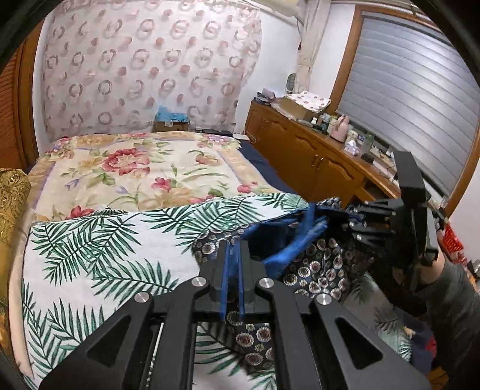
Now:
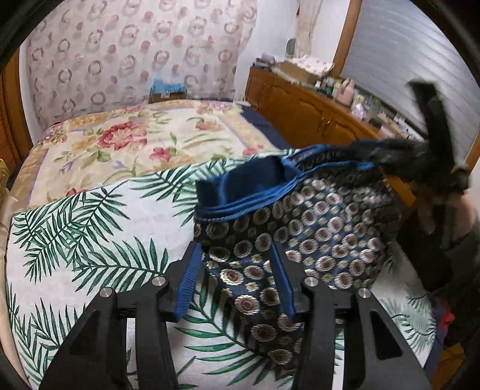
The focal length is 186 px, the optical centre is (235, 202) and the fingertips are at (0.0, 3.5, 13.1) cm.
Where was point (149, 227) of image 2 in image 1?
[156, 253]
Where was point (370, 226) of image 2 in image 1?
[340, 269]
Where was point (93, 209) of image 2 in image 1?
[110, 233]
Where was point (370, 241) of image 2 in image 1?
[340, 282]
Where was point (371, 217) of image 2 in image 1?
[341, 262]
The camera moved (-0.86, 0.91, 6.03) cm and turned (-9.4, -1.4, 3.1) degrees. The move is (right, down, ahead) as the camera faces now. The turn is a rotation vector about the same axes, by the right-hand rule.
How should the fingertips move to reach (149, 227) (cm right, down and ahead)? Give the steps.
Match in image 1: (156, 253)
Lens distortion: too large to triangulate
Depth: about 16.8 cm
Right of the camera: about -8.5 cm
Down from the camera: about 2.5 cm
From the fingertips = (right, down, depth) - fingertips = (-8.5, 2.5, 16.8) - (0.0, 3.5, 13.1) = (-8.5, -1.0, 3.7) cm
Is that point where the fingertips would close? no
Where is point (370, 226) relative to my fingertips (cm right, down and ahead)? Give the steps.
Match in image 1: (340, 269)
Lens distortion: too large to triangulate
Depth: about 15.6 cm
Right of the camera: about 14.2 cm
Down from the camera: about 2.5 cm
From the fingertips = (right, down, depth) - fingertips = (14.2, 2.5, 15.6) - (0.0, 3.5, 13.1) = (14.2, -1.0, 2.5) cm
Is that point where the fingertips would close? no
